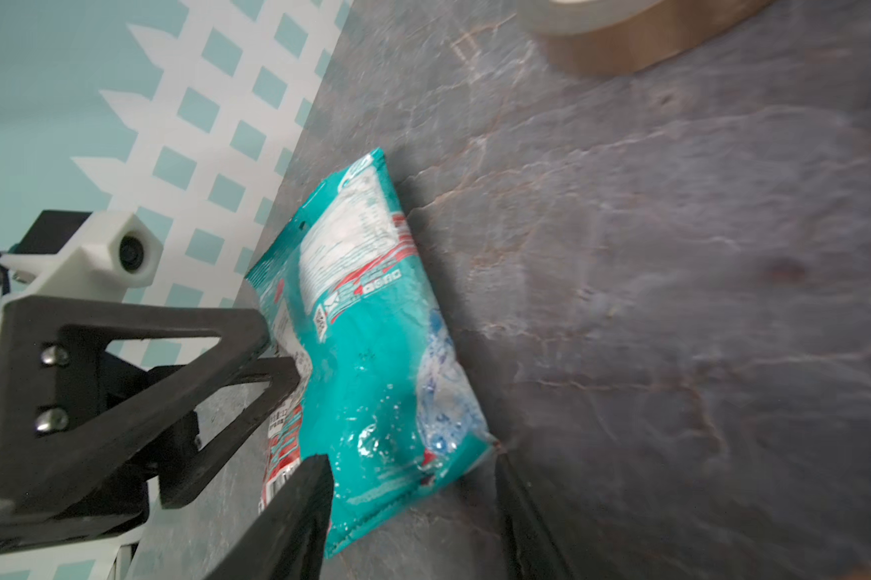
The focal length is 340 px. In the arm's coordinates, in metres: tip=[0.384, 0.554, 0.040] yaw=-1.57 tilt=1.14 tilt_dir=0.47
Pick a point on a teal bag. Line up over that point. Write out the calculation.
Teal bag: pixel (382, 408)
Going straight down, the gripper lands at: (433, 481)
Gap right in the image ≈ -0.016 m
Gap up in the image ≈ 0.021 m
Image right, in the arm's axes = (cos(yaw), sin(yaw)) = (cos(-1.57), sin(-1.57)) = (0.001, -1.000)
Image up, in the arm's axes = (-sin(yaw), cos(yaw)) = (1.000, 0.001)
Move = gap right * image right + gap up * image up = -0.016 * (0.001, -1.000) + 0.021 * (1.000, 0.001) = (0.021, 0.016) m
Goal = tip + move = (0.384, 0.554) + (0.021, 0.016) = (0.405, 0.570) m
Distance to move = sqrt(0.021^2 + 0.016^2) = 0.026 m
Already lined up (within 0.02 m)? 0.026 >= 0.02, so no
